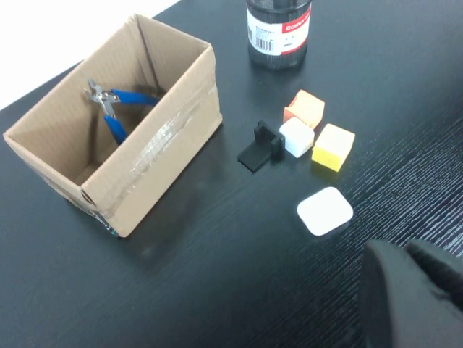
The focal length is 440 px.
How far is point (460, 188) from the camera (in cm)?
49.0
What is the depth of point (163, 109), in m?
0.423
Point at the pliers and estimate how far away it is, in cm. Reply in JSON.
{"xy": [102, 97], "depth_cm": 48.0}
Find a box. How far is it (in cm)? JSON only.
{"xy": [61, 138], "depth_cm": 47.8}
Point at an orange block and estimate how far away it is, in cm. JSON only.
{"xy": [307, 108], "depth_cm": 51.8}
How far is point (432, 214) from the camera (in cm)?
47.8
